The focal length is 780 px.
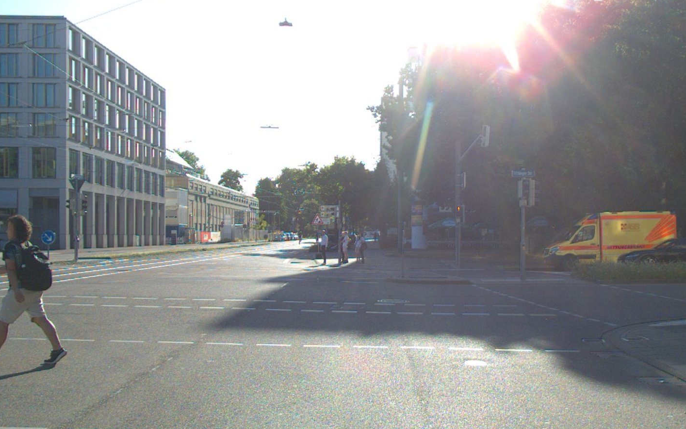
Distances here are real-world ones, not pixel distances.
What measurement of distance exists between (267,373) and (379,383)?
137cm

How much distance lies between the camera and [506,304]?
17952 mm

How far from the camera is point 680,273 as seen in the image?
23940 mm

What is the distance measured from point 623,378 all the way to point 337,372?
3303 mm

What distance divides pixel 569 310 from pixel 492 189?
2837 centimetres

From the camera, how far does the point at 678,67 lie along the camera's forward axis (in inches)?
1611

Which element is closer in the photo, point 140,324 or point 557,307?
point 140,324

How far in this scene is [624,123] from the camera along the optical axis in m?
41.4

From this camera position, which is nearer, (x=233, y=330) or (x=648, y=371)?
(x=648, y=371)

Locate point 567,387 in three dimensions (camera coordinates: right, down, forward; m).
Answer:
(2.41, 1.77, 8.25)

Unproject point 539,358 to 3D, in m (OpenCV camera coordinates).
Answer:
(2.61, 1.83, 10.24)

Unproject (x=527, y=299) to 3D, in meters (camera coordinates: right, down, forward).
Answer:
(4.56, 2.01, 19.12)

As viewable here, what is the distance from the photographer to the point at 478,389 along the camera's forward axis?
8.16 m

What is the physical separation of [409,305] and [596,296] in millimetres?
5350

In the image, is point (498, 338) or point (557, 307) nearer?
point (498, 338)

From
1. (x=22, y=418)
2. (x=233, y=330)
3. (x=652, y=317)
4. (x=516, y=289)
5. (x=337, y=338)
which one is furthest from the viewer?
(x=516, y=289)

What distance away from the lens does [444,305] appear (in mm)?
17599

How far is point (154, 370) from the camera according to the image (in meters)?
9.10

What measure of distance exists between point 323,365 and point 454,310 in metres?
7.55

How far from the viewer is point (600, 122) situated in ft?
134

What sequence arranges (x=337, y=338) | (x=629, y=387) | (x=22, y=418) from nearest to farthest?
(x=22, y=418)
(x=629, y=387)
(x=337, y=338)

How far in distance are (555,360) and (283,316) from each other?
6426 mm

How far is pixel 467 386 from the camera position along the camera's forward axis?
8389mm
